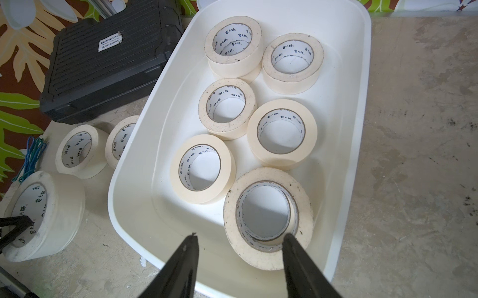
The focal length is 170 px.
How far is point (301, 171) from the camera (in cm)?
29.1
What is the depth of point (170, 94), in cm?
33.1
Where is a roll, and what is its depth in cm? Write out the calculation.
Location: (306, 214)
Edge pixels: (233, 248), (301, 186)
Size in the image = sqrt((301 - 233)^2 + (248 - 186)^2) = 92 px
True size ≈ 11.4 cm
Distance from the camera = focal length * true size / size in the image = 170 * 11.4 / 92 = 21.1 cm
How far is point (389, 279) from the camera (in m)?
0.228
